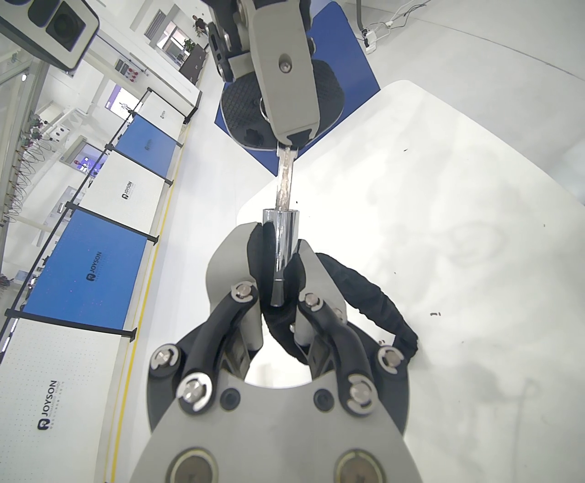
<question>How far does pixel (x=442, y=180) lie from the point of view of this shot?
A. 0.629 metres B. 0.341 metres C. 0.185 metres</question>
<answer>B.</answer>
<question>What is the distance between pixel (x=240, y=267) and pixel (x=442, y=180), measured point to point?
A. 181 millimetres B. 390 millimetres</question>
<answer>B.</answer>
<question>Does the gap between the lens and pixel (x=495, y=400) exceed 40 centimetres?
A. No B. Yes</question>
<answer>A.</answer>
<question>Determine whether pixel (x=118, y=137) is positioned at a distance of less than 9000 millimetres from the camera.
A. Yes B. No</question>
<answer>A.</answer>
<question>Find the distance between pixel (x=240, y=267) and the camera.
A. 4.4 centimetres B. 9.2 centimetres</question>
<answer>B.</answer>
